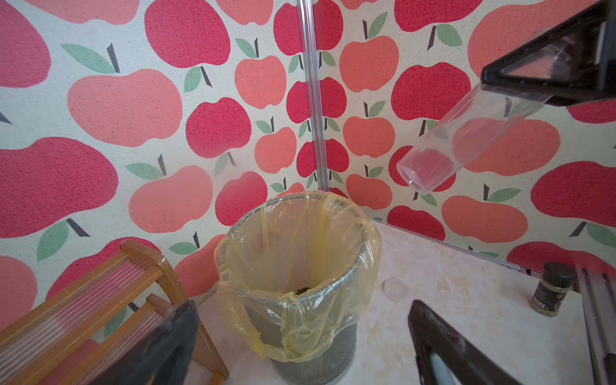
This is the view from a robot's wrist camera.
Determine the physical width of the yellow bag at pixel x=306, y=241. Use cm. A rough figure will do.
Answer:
Somewhere near 25cm.
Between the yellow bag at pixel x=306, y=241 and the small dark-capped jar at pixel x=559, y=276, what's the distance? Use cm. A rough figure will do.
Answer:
Around 48cm.
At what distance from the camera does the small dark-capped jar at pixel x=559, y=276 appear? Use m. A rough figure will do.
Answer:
Approximately 0.40m.
